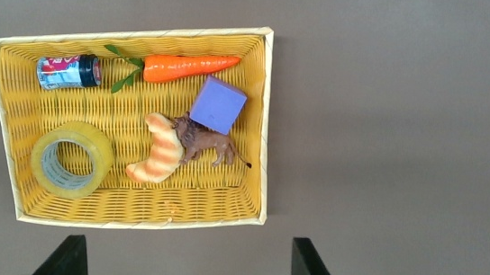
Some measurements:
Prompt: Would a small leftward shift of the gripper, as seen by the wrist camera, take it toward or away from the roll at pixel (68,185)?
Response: toward

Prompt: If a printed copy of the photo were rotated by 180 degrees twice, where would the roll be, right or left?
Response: left

